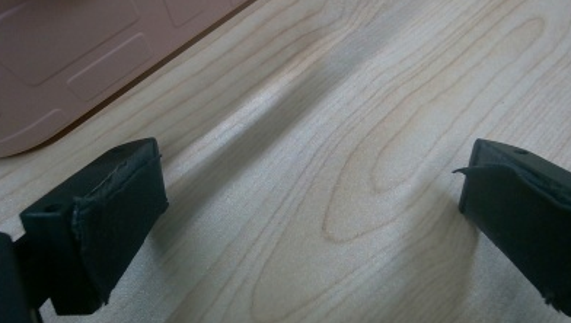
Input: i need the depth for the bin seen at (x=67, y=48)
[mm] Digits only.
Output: 85
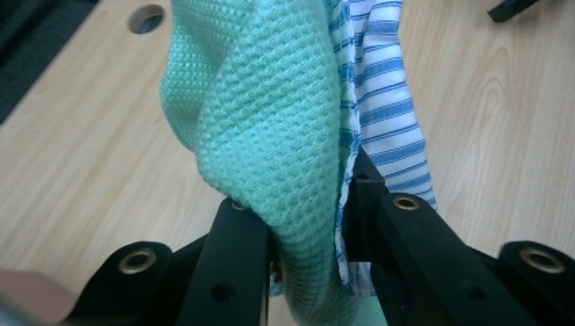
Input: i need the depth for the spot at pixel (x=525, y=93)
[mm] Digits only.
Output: 269
